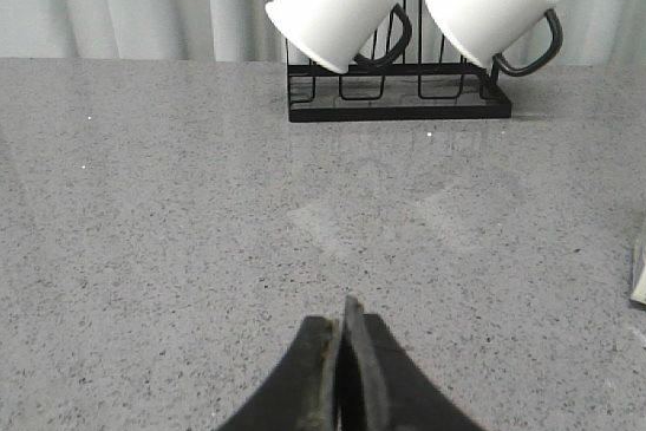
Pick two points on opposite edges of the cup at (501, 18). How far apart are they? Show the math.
True span ≈ 11.1 cm
Endpoints: (434, 18), (558, 18)
Span in the image = 558 - 434 = 124 px
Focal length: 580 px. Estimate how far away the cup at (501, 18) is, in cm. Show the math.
Distance = focal length × true span / span in the image = 580 × 11.1 / 124 = 51.9 cm
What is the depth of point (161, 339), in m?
0.329
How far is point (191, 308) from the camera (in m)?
0.350
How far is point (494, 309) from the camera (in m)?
0.355
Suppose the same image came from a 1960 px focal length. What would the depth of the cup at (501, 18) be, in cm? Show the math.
Distance = focal length × true span / span in the image = 1960 × 11.1 / 124 = 175.5 cm
